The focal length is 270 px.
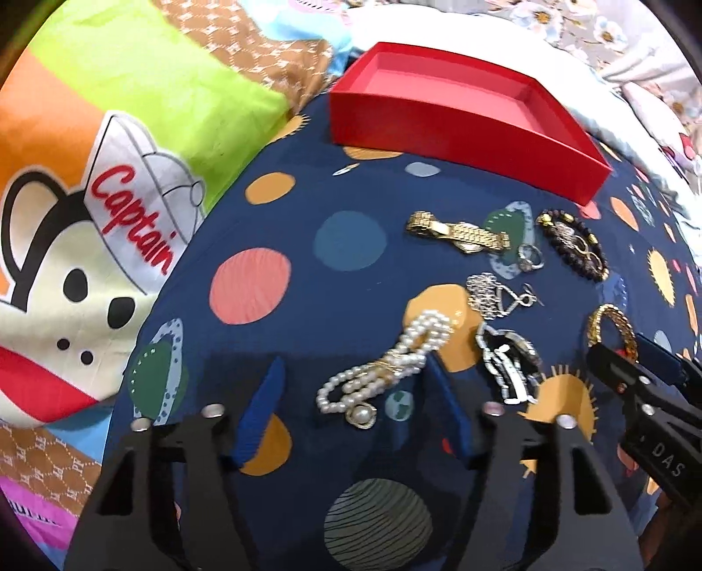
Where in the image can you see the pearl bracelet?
(386, 364)

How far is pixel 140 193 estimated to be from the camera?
116 millimetres

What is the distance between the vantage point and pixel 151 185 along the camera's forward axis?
12.0 cm

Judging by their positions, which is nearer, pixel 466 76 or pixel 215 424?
pixel 215 424

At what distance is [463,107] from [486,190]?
15.2 cm

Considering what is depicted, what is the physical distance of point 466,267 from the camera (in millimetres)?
144

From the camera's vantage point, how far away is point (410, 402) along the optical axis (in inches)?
4.42

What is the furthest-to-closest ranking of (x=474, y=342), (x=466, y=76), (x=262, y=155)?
1. (x=466, y=76)
2. (x=262, y=155)
3. (x=474, y=342)

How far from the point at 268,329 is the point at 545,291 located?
0.163 metres

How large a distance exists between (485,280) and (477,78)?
338 millimetres

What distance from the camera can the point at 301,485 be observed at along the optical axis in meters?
0.095

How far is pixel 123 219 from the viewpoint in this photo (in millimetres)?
114

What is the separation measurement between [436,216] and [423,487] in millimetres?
151

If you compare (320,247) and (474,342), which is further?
(320,247)

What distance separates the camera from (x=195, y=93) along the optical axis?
5.17 inches

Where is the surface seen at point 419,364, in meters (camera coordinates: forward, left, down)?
(0.116, -0.031, 0.036)

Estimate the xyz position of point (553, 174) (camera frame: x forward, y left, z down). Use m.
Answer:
(0.159, -0.164, -0.090)

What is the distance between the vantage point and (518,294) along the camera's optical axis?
0.136 metres
